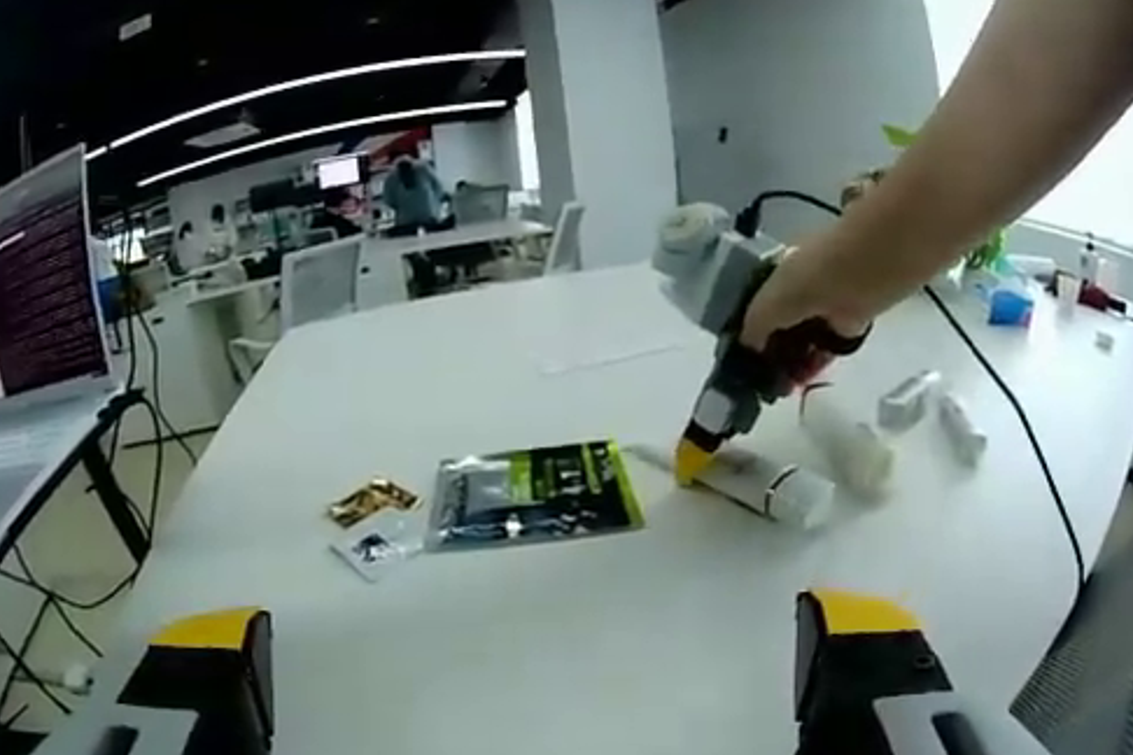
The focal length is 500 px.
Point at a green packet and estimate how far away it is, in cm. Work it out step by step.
Location: (532, 495)
Edges: (432, 508), (631, 483)
Span in pixels = sqrt((631 - 432)^2 + (508 - 483)^2) = 201 px
Actual span: about 16.1 cm
Distance = focal length * actual span / span in pixels = 500 * 16.1 / 201 = 40.0 cm
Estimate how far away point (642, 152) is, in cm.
295.4
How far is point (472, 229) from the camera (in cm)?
296.8
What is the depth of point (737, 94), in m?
3.01
